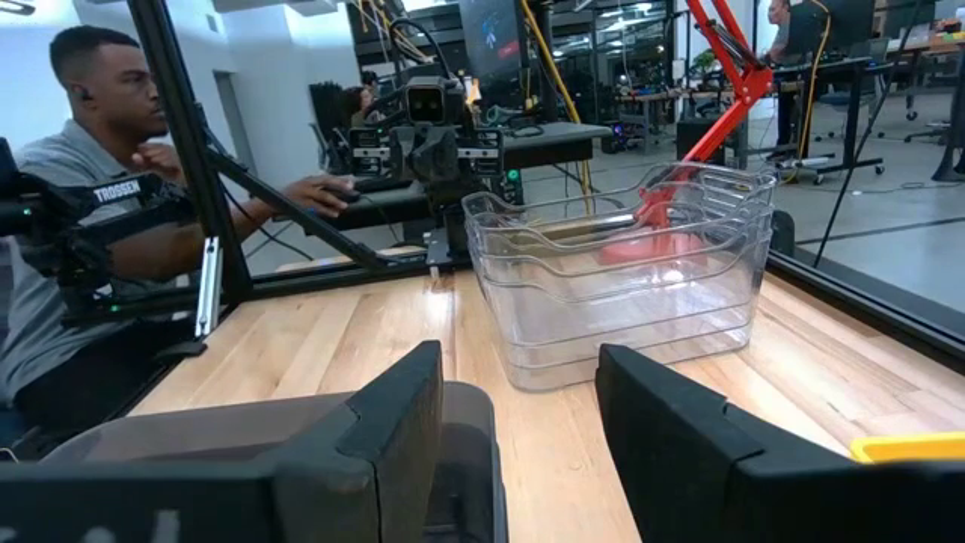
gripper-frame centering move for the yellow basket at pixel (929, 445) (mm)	194 right, 96 down
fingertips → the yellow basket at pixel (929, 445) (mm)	233
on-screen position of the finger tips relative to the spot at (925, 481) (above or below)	above
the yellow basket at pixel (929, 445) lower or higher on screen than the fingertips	lower
